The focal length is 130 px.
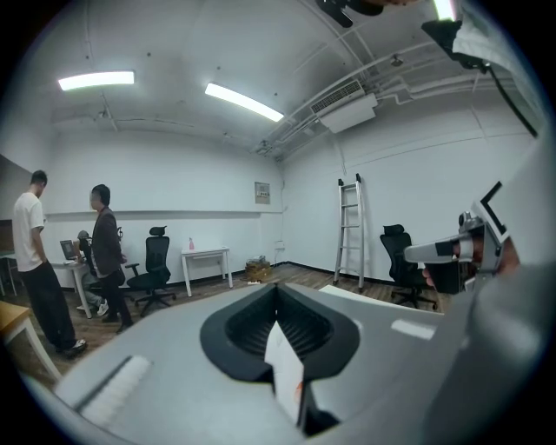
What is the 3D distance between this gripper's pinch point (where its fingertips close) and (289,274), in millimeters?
2563

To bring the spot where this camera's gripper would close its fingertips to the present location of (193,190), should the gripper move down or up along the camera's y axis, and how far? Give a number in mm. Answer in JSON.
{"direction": "up", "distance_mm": 589}

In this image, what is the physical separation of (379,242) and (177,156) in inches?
138.80

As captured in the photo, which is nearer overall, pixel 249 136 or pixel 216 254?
pixel 216 254

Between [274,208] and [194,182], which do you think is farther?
[274,208]

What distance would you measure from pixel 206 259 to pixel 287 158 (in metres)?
2.84

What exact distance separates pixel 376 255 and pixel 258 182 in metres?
2.59

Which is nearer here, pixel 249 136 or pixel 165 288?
pixel 165 288

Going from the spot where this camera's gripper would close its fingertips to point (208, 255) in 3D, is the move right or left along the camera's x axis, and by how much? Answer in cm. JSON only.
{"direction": "left", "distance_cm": 100.6}

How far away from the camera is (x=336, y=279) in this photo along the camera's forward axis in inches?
71.74

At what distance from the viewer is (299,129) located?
2132 millimetres

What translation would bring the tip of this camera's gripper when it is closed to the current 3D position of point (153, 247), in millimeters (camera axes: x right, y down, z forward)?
(-1664, 299, 1318)

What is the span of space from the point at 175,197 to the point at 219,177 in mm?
853

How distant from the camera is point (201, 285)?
1.96m

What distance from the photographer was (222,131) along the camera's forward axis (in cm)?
203.3

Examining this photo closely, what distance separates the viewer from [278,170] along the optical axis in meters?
3.13

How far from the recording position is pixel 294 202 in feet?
9.44

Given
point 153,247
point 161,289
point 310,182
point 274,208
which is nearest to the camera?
point 153,247

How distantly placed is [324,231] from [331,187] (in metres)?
0.82

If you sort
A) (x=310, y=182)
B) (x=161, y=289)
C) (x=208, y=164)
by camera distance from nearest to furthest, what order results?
(x=161, y=289) → (x=208, y=164) → (x=310, y=182)

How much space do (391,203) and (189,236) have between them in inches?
125.12

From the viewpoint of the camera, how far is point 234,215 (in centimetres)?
249.3

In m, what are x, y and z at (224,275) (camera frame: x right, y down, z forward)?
(-0.912, 1.010, 2.302)

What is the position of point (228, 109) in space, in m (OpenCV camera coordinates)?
(-0.712, -1.830, 1.689)

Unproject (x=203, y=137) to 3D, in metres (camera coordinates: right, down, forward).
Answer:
(-1.320, -1.617, 2.085)

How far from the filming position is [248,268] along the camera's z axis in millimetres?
2373

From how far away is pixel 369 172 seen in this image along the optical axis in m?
1.68
